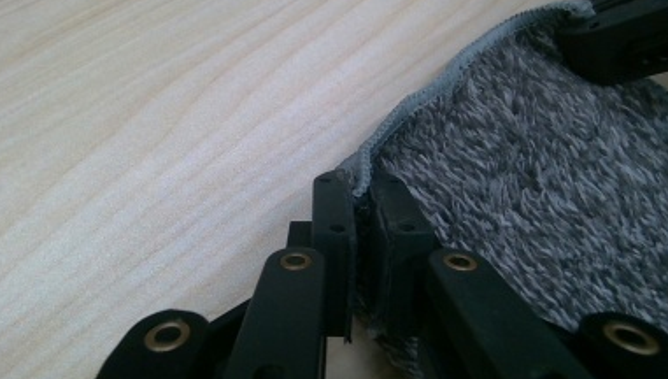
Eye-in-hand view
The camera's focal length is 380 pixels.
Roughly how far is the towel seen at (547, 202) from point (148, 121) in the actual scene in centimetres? It comes to 12.5 cm.
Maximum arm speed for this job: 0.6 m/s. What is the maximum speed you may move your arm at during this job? 0.6 m/s
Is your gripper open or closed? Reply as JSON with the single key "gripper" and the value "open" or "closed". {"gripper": "closed"}
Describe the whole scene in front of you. My black gripper is pinching the edge of a fuzzy grey cloth with a lighter blue-grey border. The cloth is over a pale surface with a wood grain, and another black gripper-like part touches it at the top right.
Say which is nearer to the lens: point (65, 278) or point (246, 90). Point (65, 278) is closer to the camera.
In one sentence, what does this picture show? It shows black gripper fingers holding the trimmed edge of a fluffy grey cloth above a light wood-grain surface.
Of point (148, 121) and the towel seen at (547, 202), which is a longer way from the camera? Point (148, 121).
